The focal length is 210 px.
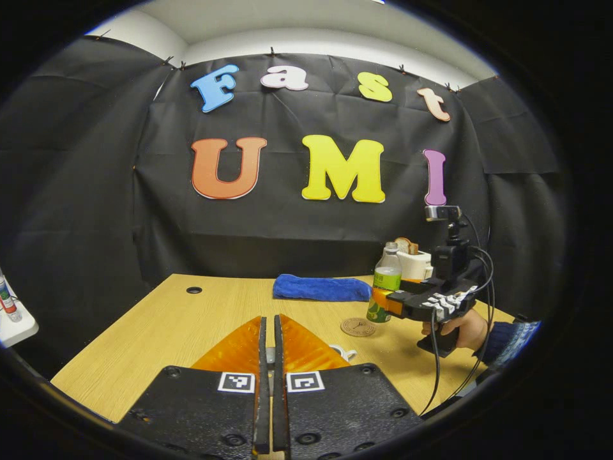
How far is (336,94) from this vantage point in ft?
2.407

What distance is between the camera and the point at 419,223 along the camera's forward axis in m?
0.787

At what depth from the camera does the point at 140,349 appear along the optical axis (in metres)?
0.217

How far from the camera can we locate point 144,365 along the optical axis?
18.3 cm

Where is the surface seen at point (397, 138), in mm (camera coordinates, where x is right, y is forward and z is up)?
(424, 757, 449)

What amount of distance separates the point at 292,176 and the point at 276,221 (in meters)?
0.198

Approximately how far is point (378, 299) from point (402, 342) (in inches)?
6.43

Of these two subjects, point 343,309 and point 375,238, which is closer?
point 343,309

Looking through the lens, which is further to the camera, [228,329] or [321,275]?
[321,275]

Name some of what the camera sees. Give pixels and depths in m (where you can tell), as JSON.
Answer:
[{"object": "coaster", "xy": [358, 328], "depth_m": 0.421}, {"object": "white teapot", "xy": [341, 352]}, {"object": "worktop", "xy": [165, 332], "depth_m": 0.301}]

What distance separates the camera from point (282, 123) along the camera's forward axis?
28.23 inches

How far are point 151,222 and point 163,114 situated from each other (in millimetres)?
585

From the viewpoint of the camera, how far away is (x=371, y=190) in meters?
0.753

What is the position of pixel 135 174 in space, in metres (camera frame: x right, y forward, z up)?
(-0.680, 0.584, 0.270)

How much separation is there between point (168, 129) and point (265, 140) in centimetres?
44.6

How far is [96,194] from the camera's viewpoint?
16.18 inches

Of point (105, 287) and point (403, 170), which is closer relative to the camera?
point (105, 287)

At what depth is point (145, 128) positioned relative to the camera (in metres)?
0.594
